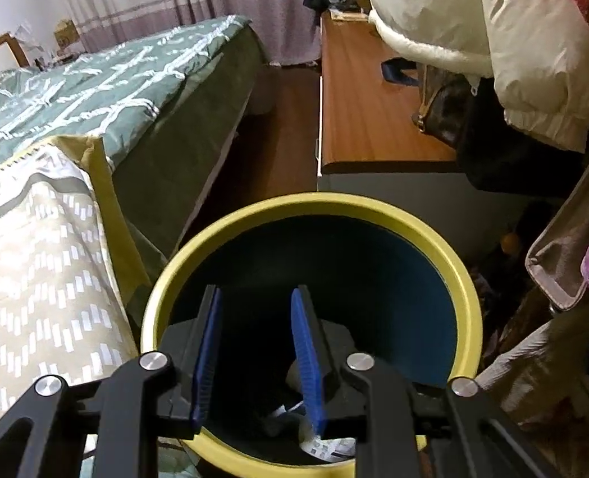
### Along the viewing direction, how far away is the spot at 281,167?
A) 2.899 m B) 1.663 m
B

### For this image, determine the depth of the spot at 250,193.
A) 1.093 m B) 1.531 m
B

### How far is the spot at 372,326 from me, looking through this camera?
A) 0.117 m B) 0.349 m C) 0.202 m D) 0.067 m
B

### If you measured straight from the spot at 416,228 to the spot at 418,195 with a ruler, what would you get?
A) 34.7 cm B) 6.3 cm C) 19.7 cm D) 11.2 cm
A

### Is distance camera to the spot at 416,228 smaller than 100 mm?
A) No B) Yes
A

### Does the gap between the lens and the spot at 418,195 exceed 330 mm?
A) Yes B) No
A

